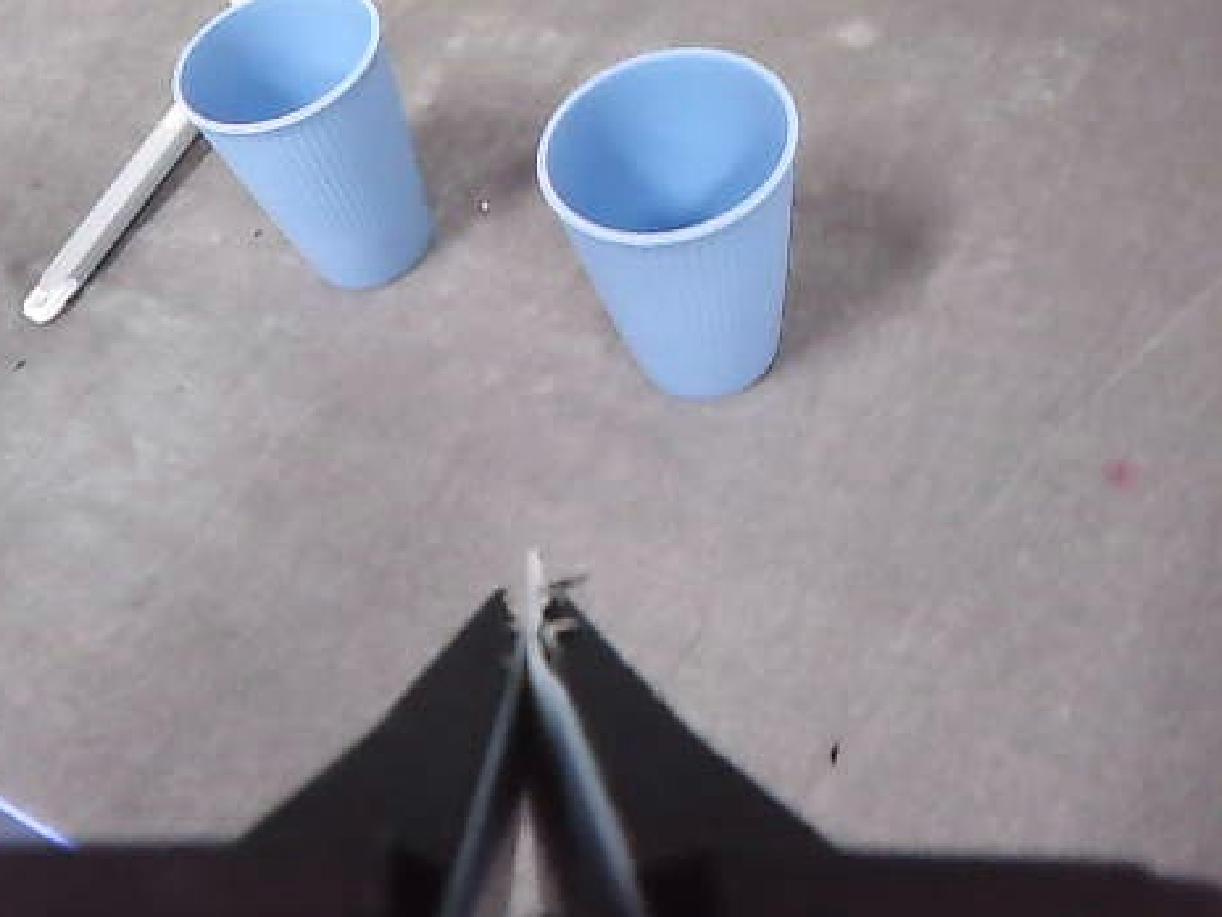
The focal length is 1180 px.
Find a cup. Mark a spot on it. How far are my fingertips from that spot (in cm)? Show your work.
Where the fingertips would meet: at (530, 620), depth ≈ 13.4 cm
Cup: at (285, 80), depth ≈ 48.8 cm
Forward = object depth − fingertip depth = 48.8 − 13.4 = 35.4 cm
Right of the fingertips ≈ -10.1 cm
Down from the fingertips ≈ -15.3 cm
Total distance = √(forward² + right² + down²) = √(35.4² + (-10.1)² + (-15.3)²) = 39.9 cm
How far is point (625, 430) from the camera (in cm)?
44.6
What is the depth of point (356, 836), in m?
0.080
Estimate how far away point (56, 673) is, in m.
0.448
